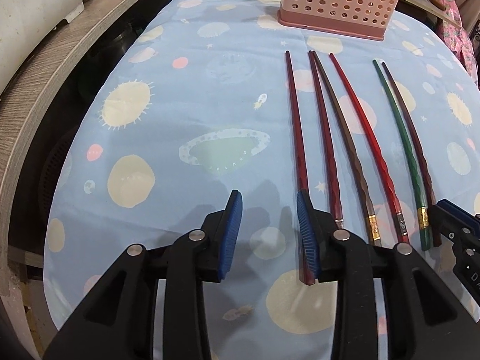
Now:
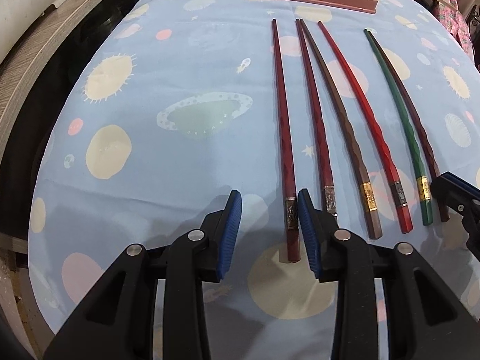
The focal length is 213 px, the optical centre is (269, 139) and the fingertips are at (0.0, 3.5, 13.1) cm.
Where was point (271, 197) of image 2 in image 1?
[287, 229]
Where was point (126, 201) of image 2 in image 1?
[151, 230]
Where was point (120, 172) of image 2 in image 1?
[144, 202]
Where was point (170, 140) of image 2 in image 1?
[193, 175]
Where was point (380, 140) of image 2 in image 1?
[385, 174]
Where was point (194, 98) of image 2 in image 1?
[215, 134]
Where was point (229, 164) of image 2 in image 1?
[250, 199]
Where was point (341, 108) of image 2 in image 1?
[351, 144]
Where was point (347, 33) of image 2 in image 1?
[357, 65]
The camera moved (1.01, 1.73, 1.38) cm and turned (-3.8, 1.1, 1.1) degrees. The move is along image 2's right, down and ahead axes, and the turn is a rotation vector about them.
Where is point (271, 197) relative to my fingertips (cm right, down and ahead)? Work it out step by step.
Same point in image 1: (287, 229)
Lens distortion: too large to triangulate
Depth: about 13.0 cm
Right of the camera = (x - centre x) * depth / focal length = (271 - 269) * 13.0 / 213 = 0.1 cm
Down from the camera = (y - centre y) * depth / focal length = (197 - 139) * 13.0 / 213 = 3.5 cm
Offset = (right, down, depth) - fingertips = (0.1, 3.5, 13.0) - (0.0, 3.5, 13.1) = (0.1, 0.0, -0.1) cm
Would the fingertips close on that exact spot? yes
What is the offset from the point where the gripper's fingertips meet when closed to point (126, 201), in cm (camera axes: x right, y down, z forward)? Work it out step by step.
Same point in image 1: (151, 230)
Lens distortion: too large to triangulate
Depth: about 11.7 cm
Right of the camera: about -9.7 cm
Down from the camera: about 4.2 cm
Offset = (right, down, depth) - fingertips = (-9.7, 4.2, 11.7) - (0.0, 3.5, 13.1) = (-9.7, 0.7, -1.4) cm
Would the fingertips close on that exact spot? no
